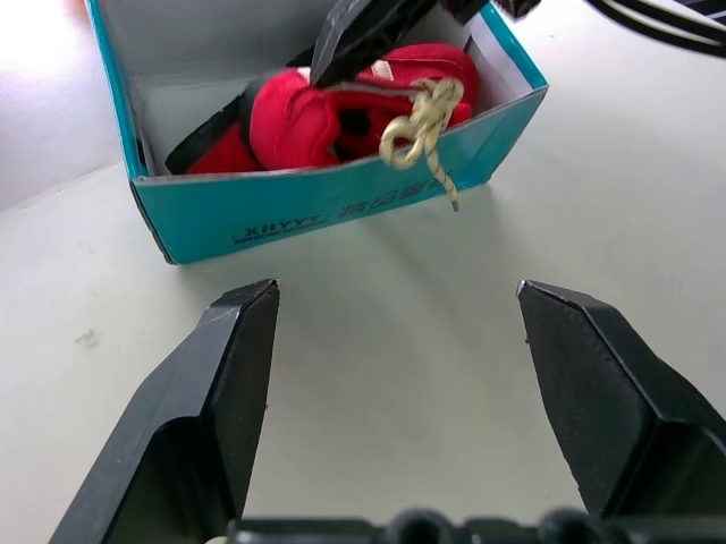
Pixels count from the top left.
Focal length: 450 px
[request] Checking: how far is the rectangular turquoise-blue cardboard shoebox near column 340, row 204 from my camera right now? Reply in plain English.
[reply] 241 mm, roughly.
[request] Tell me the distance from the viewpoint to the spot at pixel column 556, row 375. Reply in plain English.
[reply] Roughly 87 mm.
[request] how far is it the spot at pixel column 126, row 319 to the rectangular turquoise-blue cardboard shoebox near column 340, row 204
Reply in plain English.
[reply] They're about 125 mm apart.
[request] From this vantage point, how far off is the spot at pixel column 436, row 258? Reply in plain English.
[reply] 263 mm or so.
